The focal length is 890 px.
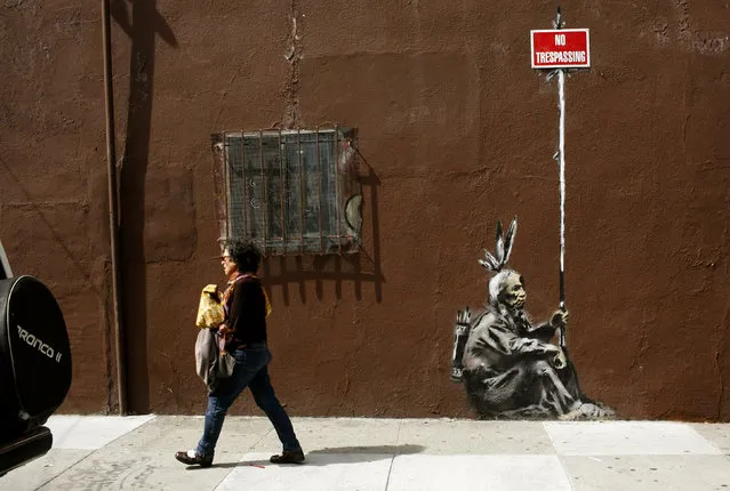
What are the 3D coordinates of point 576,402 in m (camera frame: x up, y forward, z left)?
(-1.27, 7.23, -1.71)

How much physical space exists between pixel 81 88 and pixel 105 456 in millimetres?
3181

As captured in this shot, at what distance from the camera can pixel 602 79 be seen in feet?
23.5

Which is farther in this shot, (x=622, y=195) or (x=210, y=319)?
(x=622, y=195)

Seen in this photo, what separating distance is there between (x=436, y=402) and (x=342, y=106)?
8.40ft

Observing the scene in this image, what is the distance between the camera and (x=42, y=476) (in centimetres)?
601

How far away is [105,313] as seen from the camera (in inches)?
302

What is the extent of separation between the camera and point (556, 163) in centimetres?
722

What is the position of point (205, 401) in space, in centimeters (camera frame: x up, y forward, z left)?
(-132, 757, 135)

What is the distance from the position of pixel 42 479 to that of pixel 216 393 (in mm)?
1283

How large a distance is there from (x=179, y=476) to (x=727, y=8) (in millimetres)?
5466

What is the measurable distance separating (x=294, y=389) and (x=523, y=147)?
2749mm

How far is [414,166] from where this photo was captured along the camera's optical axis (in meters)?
7.33

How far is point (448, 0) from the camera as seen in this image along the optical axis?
7.30m

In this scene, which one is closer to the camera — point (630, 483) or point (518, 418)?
point (630, 483)

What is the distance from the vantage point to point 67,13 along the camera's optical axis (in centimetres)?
770

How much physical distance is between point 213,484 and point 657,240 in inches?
154

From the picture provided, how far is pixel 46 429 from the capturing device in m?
4.64

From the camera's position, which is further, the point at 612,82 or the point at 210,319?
the point at 612,82

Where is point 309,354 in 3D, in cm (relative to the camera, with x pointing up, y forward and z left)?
(-91, 745, 47)

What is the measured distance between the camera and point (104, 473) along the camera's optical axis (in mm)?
6059
